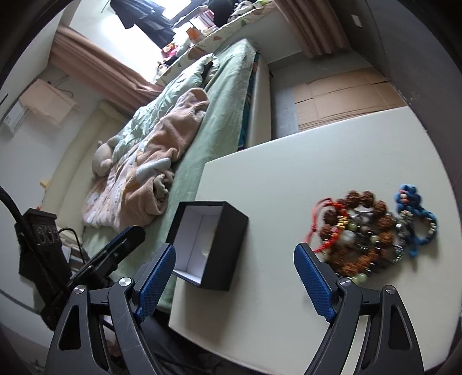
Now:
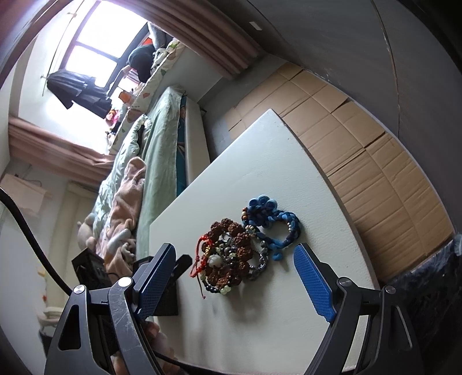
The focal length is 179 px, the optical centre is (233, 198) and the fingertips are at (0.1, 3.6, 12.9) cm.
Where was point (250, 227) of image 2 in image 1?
[409, 214]
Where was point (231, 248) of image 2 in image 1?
[369, 229]
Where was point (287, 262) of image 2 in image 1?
[417, 261]
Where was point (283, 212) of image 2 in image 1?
[425, 210]
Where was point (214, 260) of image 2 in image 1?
[351, 237]
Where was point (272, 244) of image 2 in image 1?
[415, 239]
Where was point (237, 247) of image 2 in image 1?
[380, 230]
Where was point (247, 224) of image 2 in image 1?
[404, 209]
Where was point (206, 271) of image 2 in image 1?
[332, 248]
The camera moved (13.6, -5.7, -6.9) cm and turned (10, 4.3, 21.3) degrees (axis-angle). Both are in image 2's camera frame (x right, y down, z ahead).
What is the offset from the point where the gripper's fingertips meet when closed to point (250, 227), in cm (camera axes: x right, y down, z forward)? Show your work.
Same point in image 1: (409, 214)
Lens distortion: too large to triangulate
Estimated depth ≈ 18.7 cm
Right of the camera = (x − centre x) × depth / focal length = (250 − 233) × 18.7 / 179 = 1.8 cm
Down from the camera = (y − centre y) × depth / focal length = (227 − 198) × 18.7 / 179 = 3.0 cm
From the fingertips = (right, down, depth) − fingertips = (1.8, 3.0, 18.7) − (0.1, 3.6, 12.9) = (1.7, -0.6, 5.8) cm
Between the fingers? no
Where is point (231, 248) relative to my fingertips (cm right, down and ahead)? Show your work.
Same point in image 1: (369, 229)
Lens distortion: too large to triangulate
Estimated depth ≈ 21.4 cm
Right of the camera ≈ -0.3 cm
Down from the camera ≈ 6.2 cm
From the fingertips = (right, down, depth) − fingertips = (-0.3, 6.2, 21.4) − (0.1, 3.6, 12.9) = (-0.4, 2.6, 8.5) cm
Between the fingers? no
